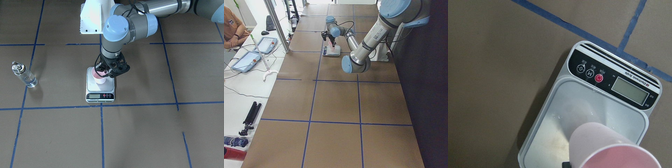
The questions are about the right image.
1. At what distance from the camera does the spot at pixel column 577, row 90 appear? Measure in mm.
Somewhere near 217 mm.
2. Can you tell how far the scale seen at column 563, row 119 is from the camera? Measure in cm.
22.0 cm, roughly.
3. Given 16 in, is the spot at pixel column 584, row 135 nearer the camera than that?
yes
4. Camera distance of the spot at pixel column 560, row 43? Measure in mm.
I'd estimate 241 mm.
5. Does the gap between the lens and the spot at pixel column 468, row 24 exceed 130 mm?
yes
